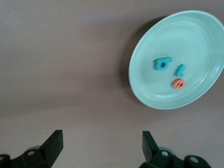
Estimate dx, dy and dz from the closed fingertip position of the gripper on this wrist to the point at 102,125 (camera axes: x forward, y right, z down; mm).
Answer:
(171, -14, 41)

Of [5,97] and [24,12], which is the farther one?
[5,97]

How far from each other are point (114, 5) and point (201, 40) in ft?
0.596

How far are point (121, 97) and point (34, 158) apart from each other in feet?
0.726

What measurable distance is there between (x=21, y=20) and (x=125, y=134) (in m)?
0.328

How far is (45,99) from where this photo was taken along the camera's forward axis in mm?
285

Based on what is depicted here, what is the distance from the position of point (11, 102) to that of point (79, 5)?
0.235 meters

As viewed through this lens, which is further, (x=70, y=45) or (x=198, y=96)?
(x=198, y=96)

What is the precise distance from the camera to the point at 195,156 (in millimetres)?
97

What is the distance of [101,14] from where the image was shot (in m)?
0.226

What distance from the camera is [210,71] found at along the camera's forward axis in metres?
0.288

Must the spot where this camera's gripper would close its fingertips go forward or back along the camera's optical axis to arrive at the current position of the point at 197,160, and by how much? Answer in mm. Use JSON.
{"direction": "back", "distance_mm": 71}

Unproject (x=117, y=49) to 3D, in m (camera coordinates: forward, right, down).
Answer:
(0.256, 0.009, -0.066)

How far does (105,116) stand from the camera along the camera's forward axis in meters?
0.325

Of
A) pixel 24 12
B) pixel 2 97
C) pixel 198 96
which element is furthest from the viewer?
pixel 198 96

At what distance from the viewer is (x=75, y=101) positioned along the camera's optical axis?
0.296 meters

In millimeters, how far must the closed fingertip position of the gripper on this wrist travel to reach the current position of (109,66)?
142

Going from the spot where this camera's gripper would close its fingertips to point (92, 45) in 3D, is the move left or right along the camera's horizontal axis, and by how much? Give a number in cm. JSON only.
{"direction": "left", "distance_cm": 2.6}

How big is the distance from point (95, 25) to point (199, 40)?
0.205 metres

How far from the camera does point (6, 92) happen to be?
0.874 ft

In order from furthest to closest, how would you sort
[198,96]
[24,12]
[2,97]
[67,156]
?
[67,156] → [198,96] → [2,97] → [24,12]

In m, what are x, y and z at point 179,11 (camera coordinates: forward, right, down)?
(0.239, 0.118, -0.131)

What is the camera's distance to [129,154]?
0.398 metres

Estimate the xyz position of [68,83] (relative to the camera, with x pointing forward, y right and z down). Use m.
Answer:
(0.274, -0.091, -0.003)

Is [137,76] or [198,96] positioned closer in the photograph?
[137,76]

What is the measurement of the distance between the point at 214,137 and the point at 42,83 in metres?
0.499

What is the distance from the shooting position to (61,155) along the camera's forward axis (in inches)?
14.37
